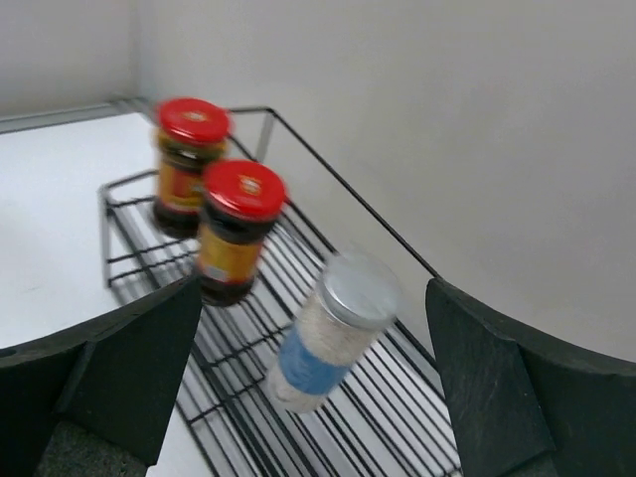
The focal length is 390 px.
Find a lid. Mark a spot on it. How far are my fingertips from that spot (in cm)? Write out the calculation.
Where the fingertips would meet: pixel (311, 285), depth ≈ 14.9 cm
Lid: pixel (191, 119), depth ≈ 33.9 cm
Forward = object depth − fingertip depth = 33.9 − 14.9 = 19.0 cm
Right of the fingertips ≈ -11.3 cm
Down from the fingertips ≈ -12.0 cm
Total distance = √(forward² + right² + down²) = √(19.0² + (-11.3)² + (-12.0)²) = 25.2 cm
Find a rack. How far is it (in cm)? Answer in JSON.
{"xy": [383, 424], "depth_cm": 49.6}
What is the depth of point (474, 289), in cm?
49.7
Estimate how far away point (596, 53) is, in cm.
33.2
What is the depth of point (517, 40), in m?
0.367
